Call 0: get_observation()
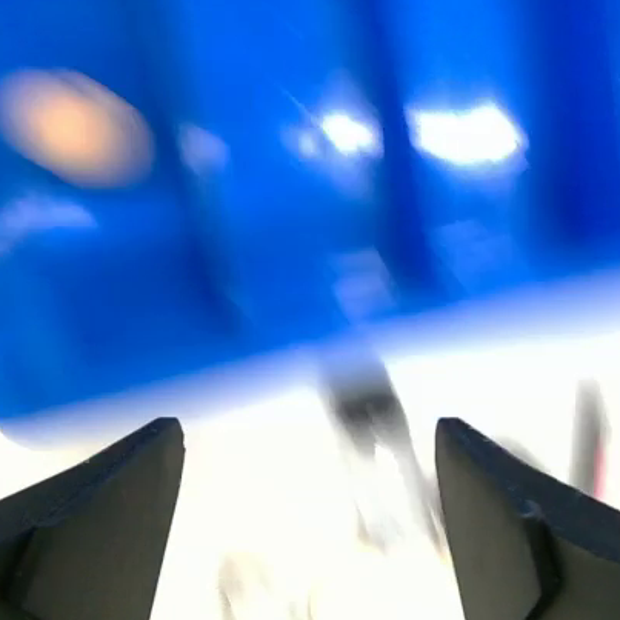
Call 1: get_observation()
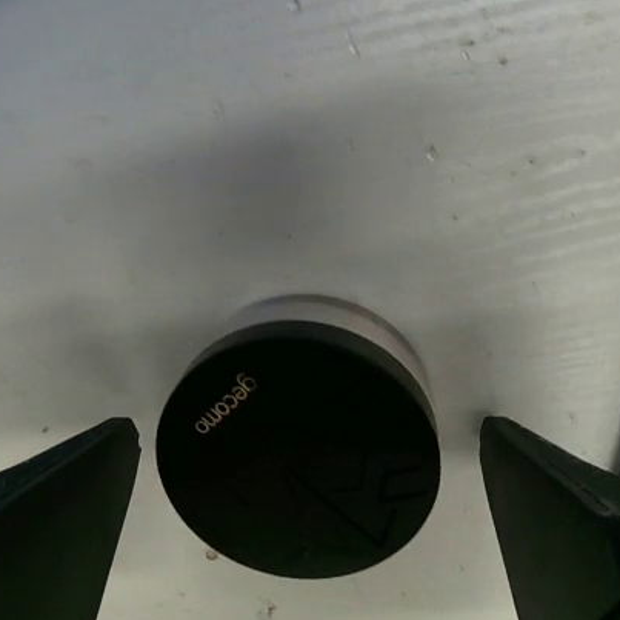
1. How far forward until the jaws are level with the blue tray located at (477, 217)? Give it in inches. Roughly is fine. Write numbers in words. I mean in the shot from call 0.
six inches
